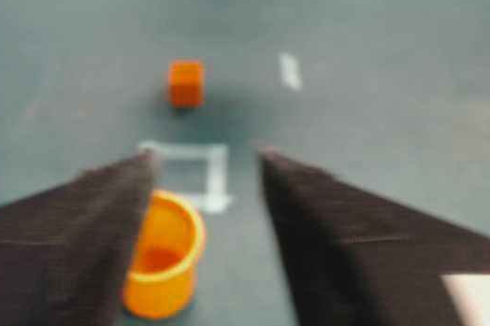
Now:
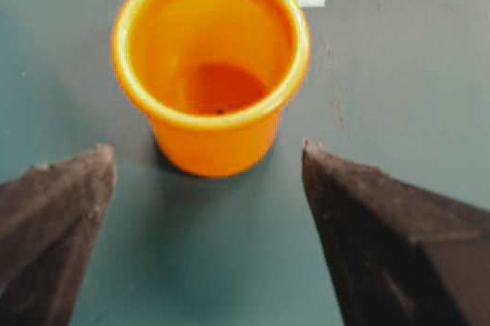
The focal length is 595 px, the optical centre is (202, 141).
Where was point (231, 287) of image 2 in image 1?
out of view
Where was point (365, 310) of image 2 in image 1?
on the gripper
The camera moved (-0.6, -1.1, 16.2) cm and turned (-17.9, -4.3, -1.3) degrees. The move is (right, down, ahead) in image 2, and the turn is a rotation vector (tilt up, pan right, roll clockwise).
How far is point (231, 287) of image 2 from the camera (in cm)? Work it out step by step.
Match in image 1: out of view, so can't triangulate
Depth ≈ 17.7 cm
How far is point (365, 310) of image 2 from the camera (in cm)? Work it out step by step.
Match in image 1: it moves with the camera, so can't triangulate
Depth ≈ 11.4 cm
